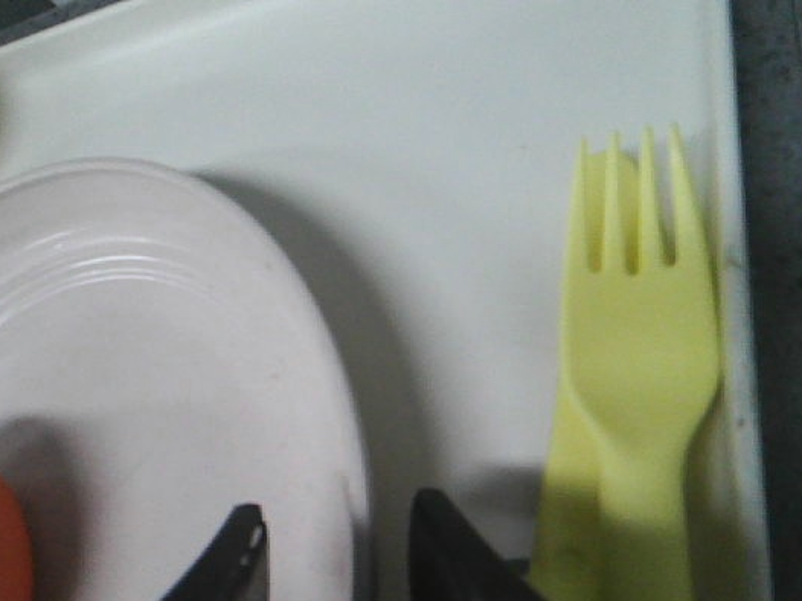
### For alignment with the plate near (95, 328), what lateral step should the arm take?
Left by 6.8 centimetres

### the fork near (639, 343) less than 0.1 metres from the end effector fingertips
Yes

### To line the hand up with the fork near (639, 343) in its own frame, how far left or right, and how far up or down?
Right by 4.8 centimetres / up by 2.8 centimetres

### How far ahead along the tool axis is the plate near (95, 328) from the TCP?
Around 9.5 centimetres

